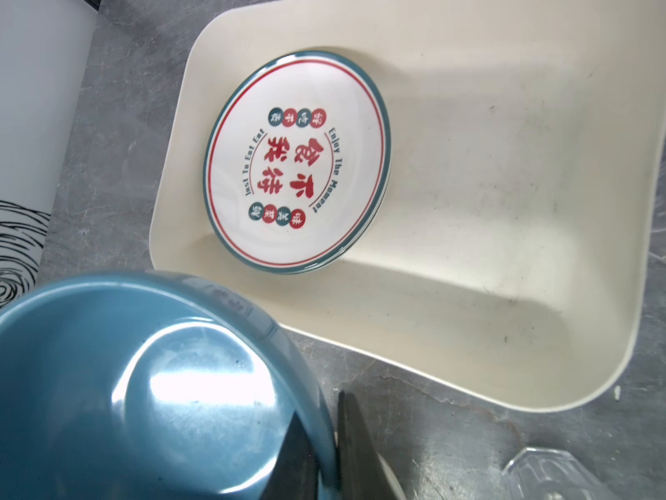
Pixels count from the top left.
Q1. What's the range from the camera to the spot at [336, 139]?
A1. About 0.265 metres

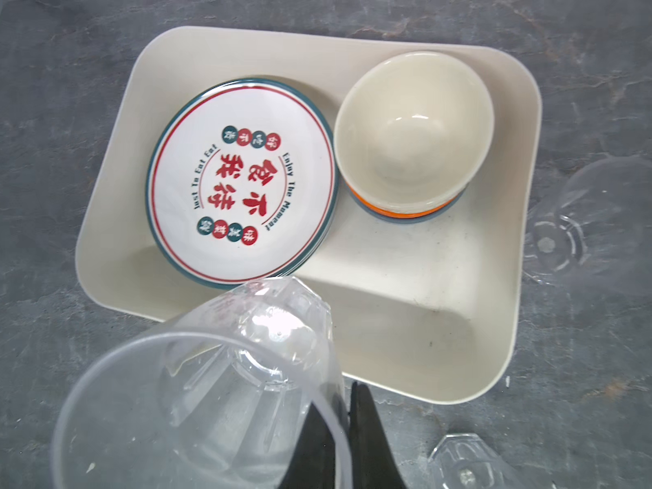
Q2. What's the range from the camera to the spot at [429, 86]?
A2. About 0.213 metres

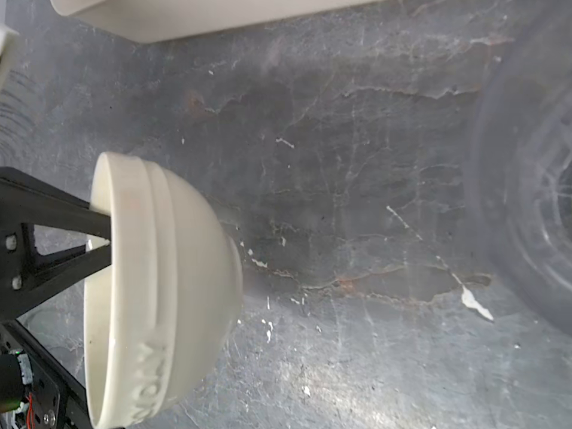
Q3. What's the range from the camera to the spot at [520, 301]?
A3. About 0.178 metres

